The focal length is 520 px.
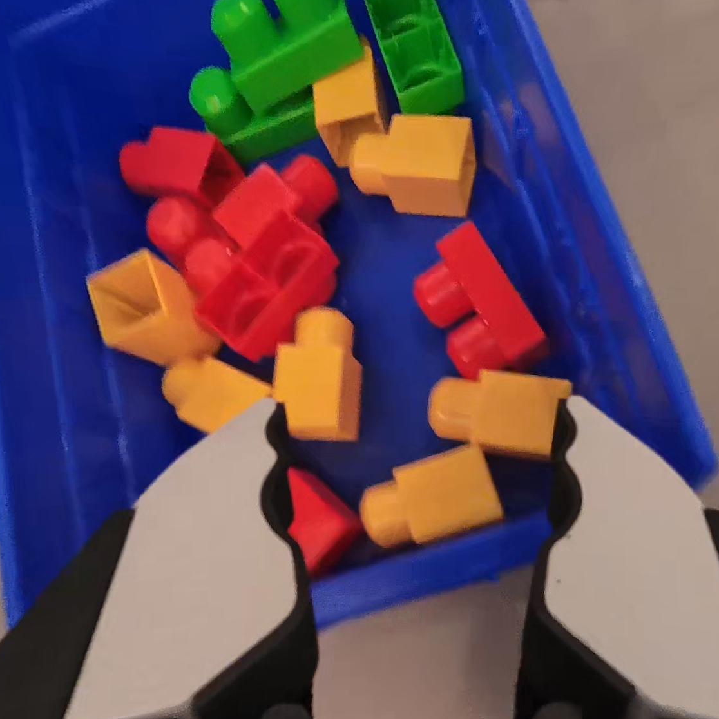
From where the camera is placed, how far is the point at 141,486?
0.763ft

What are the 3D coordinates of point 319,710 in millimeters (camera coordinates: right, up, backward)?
(-18, -165, -223)

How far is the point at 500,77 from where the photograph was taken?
0.684 feet

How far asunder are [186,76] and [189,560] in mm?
299

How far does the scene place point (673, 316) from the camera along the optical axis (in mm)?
231

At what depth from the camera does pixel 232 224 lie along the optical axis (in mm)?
275

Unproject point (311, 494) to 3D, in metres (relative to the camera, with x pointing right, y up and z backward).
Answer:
(-0.019, -0.060, -0.221)

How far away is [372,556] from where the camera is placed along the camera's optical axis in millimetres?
235

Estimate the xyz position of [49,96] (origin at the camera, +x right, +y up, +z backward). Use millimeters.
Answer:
(-145, 122, -298)

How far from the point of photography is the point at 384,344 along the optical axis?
0.268 meters

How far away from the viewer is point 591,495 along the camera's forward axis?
0.084 metres

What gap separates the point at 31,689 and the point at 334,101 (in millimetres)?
274

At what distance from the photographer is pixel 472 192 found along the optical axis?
0.279 metres

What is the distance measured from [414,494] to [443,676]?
0.088 meters

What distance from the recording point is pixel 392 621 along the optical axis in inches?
8.91
